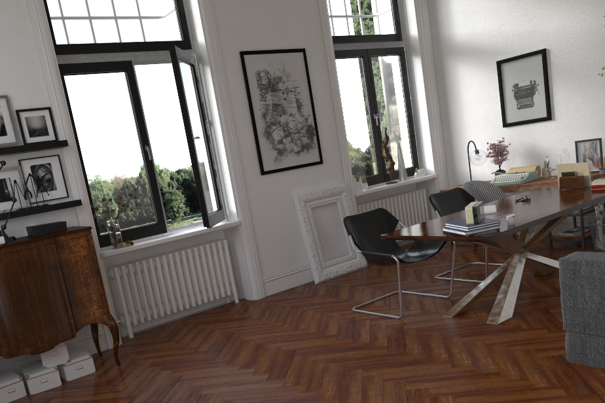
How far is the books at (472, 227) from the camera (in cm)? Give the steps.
Endpoints: (442, 228), (499, 225)
True span ≈ 41.4 cm
Span in the image = √((499 − 442)² + (228 − 225)²) = 57 px
Focal length ≈ 580 px
Distance from the camera = focal length × true span ÷ span in the image = 580 × 41.4 ÷ 57 = 421.3 cm
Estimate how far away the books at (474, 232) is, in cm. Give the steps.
Endpoints: (442, 231), (499, 228)
True span ≈ 41.2 cm
Span in the image = √((499 − 442)² + (231 − 228)²) = 57 px
Distance from the camera = focal length × true span ÷ span in the image = 580 × 41.2 ÷ 57 = 419.2 cm
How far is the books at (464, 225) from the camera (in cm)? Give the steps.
Endpoints: (444, 225), (500, 222)
True span ≈ 40.1 cm
Span in the image = √((500 − 444)² + (225 − 222)²) = 56 px
Distance from the camera = focal length × true span ÷ span in the image = 580 × 40.1 ÷ 56 = 415.3 cm
